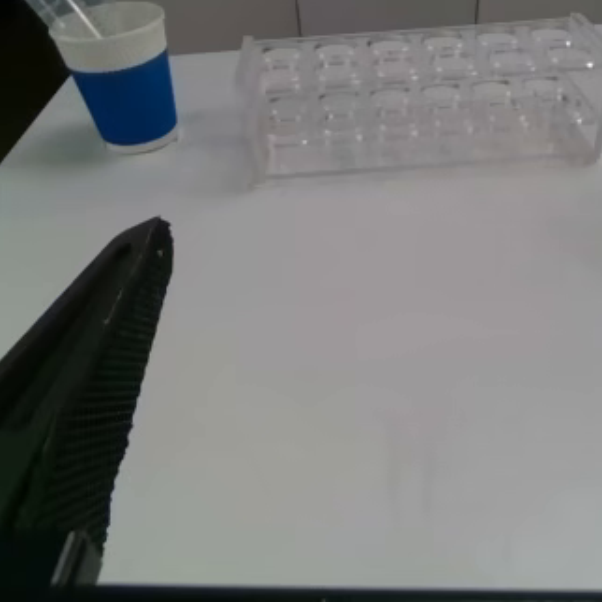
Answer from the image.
Question: What is the distance between the camera and the blue-and-white paper cup seen at column 116, row 62? A rough figure will do. Write numbers in words.
Answer: Four hundred five millimetres

Question: How wide does the hand have to open to take the blue-and-white paper cup seen at column 116, row 62? A rough figure will do. Write numbers in words.
Answer: Sixty-two millimetres

Question: Next: overall length of the blue-and-white paper cup seen at column 116, row 62. A rough figure will do. Write numbers in words.
Answer: One hundred seven millimetres

